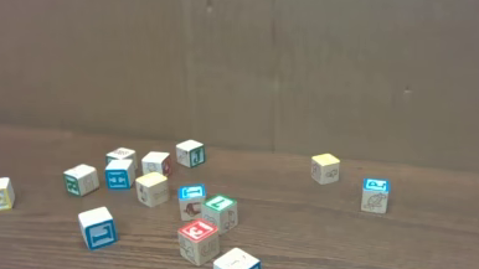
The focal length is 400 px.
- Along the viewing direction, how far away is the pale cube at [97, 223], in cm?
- around 41.7cm
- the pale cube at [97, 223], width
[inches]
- around 1.3in
